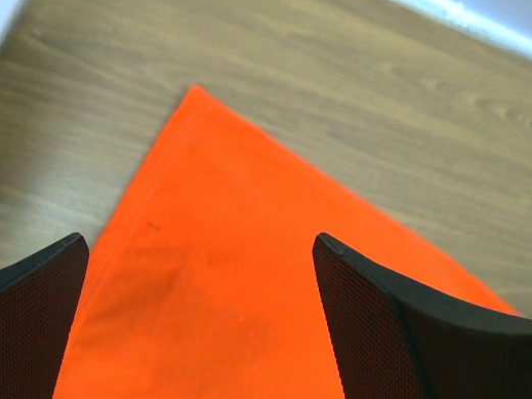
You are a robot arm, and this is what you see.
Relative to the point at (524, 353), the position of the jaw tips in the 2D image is higher.
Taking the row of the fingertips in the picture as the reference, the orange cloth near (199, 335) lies below it.
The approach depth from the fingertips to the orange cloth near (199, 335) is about 25 millimetres.
